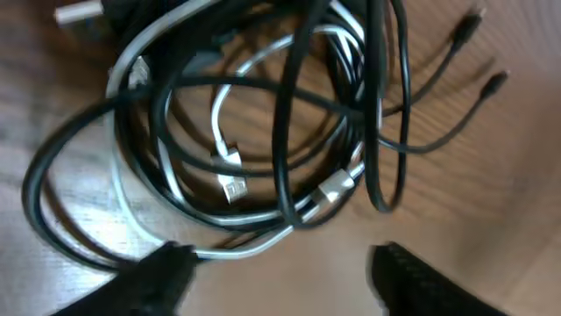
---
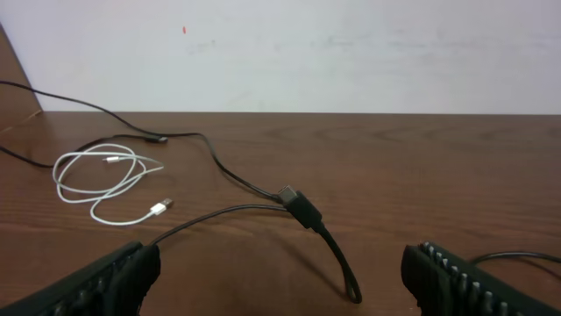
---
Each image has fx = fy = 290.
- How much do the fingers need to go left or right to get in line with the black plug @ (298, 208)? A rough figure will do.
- Should be 9 millimeters to the right.
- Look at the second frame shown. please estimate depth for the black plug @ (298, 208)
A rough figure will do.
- Approximately 151 millimeters.
